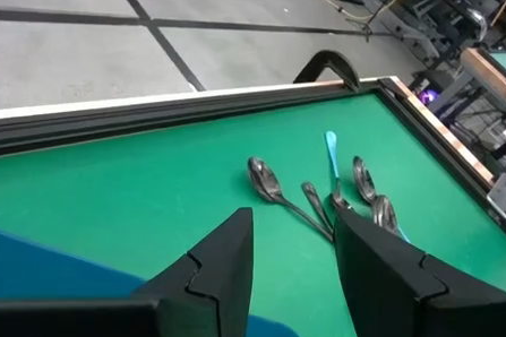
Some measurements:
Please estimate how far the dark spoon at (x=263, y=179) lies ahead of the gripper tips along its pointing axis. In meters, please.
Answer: Along the tool axis, the dark spoon at (x=263, y=179) sits beyond the tool tip by 0.249 m.
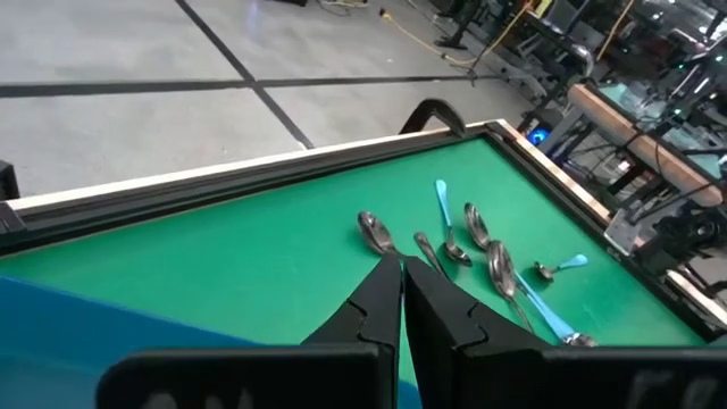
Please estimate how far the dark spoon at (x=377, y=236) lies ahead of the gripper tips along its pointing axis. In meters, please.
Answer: Along the tool axis, the dark spoon at (x=377, y=236) sits beyond the tool tip by 0.247 m.
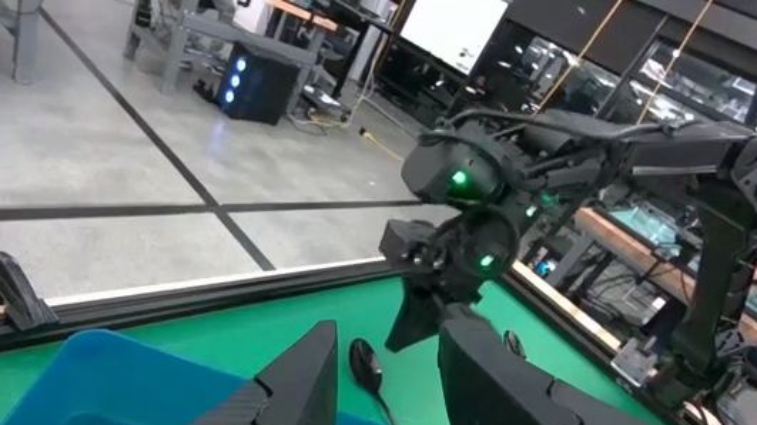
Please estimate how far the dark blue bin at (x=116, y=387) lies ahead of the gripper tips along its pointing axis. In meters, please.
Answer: Along the tool axis, the dark blue bin at (x=116, y=387) sits beyond the tool tip by 0.152 m.
